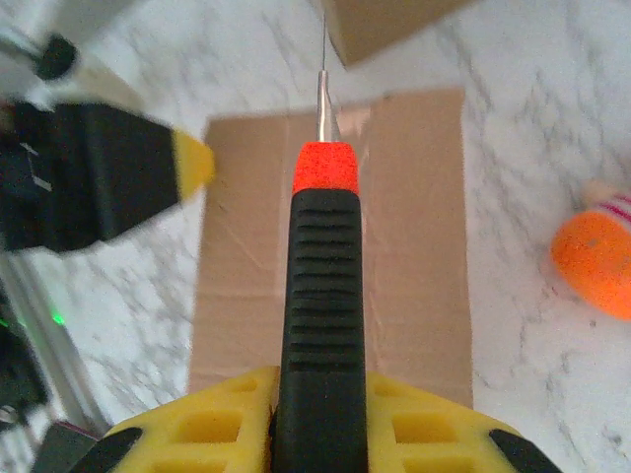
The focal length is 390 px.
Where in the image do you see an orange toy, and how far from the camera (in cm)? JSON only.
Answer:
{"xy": [595, 261], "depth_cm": 25.7}

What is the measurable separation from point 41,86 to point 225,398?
572mm

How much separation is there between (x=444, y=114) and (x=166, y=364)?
0.330 metres

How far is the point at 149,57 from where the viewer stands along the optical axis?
0.454m

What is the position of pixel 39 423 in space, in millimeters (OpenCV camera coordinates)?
(-276, 184, 385)

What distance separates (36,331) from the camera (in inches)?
16.06

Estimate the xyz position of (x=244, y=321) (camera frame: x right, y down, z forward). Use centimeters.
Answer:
(-3.4, 4.0, 18.7)

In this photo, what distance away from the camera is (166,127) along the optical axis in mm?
172

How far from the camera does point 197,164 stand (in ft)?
0.618

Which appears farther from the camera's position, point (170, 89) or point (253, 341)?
point (170, 89)

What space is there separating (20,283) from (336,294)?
49.0 cm

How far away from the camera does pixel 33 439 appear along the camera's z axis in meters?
0.383

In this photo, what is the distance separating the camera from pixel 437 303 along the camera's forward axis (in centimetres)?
16.6

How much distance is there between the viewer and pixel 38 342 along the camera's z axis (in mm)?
404

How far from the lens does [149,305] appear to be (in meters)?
0.387

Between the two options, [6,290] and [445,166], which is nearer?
[445,166]

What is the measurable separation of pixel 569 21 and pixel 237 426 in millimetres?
447

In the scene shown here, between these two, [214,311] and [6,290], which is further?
[6,290]
